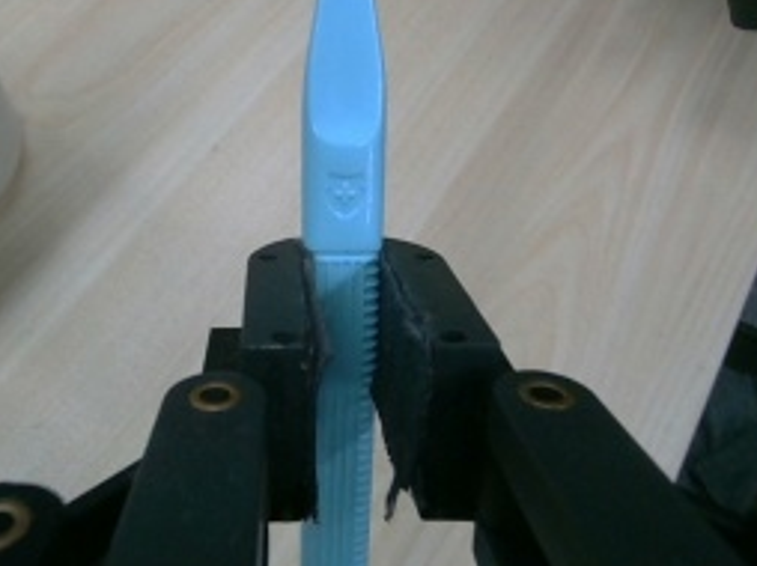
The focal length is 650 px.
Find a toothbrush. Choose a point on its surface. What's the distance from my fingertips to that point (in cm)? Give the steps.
Where the fingertips would meet: at (344, 290), depth ≈ 11.4 cm
Toothbrush: at (344, 96), depth ≈ 8.7 cm
Ahead = object depth - fingertip depth = 8.7 - 11.4 = -2.7 cm
Right of the fingertips ≈ -0.2 cm
Down from the fingertips ≈ -2.8 cm
Total distance = √(ahead² + right² + down²) = √((-2.7)² + (-0.2)² + (-2.8)²) = 3.9 cm
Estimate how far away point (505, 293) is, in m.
0.224
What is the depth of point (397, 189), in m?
0.239
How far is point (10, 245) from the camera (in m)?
0.219
